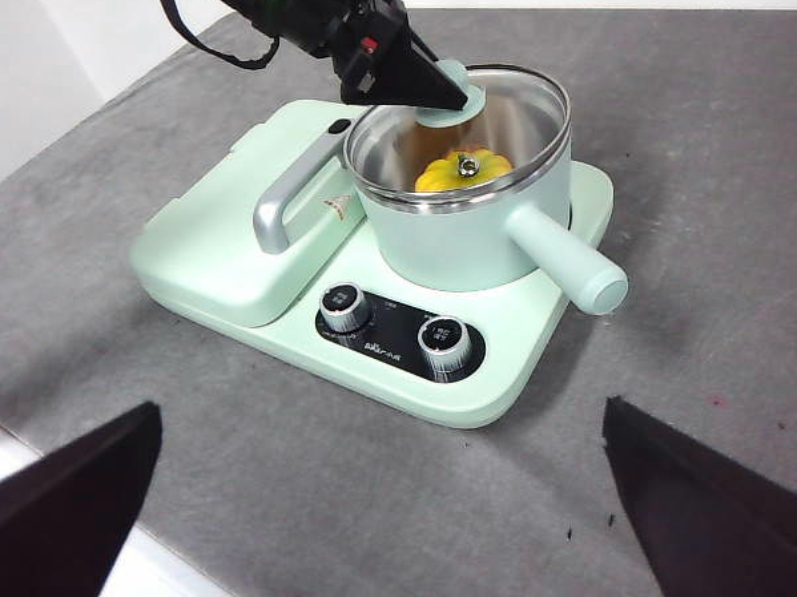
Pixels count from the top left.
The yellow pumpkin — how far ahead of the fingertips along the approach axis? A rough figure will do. about 34 centimetres
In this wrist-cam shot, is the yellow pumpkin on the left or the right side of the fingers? right
